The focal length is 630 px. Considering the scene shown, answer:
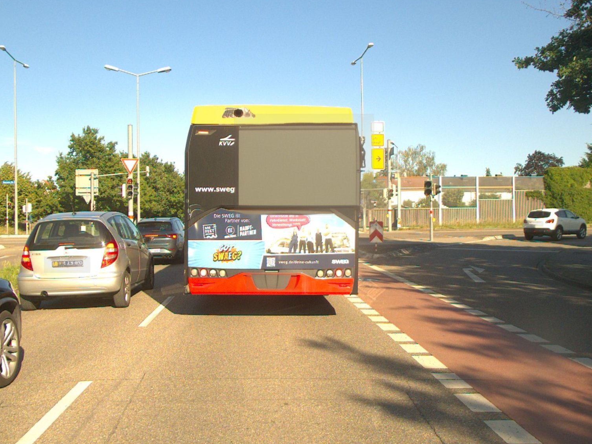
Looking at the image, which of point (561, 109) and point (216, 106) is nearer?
point (216, 106)

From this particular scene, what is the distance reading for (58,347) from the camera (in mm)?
7382

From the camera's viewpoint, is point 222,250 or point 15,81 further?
point 15,81

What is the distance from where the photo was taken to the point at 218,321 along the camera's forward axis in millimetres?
9135

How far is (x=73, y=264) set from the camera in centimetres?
1019

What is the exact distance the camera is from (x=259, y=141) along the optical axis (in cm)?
897

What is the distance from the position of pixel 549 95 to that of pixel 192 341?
11.0m

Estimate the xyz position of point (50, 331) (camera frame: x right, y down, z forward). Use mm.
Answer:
(-3353, 1424, 8570)

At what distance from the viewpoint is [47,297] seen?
10472 millimetres

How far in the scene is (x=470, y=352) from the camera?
288 inches

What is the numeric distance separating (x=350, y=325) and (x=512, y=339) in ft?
6.97

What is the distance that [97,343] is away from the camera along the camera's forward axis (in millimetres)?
7642

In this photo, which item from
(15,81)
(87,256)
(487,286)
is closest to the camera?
(87,256)

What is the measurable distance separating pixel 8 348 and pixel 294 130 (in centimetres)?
477

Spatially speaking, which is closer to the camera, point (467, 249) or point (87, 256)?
point (87, 256)

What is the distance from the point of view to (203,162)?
9.01 metres

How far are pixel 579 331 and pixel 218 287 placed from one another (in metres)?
4.99

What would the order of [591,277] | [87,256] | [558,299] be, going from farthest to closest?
[591,277] → [558,299] → [87,256]

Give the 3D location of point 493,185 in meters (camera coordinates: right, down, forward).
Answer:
(20.49, -3.60, 66.46)

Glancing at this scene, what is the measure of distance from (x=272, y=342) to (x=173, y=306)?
3323 millimetres

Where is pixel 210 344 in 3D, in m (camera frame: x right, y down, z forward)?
(-1.02, 1.39, 7.56)

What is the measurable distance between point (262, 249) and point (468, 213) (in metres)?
59.8

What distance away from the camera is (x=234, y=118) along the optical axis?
9.04m
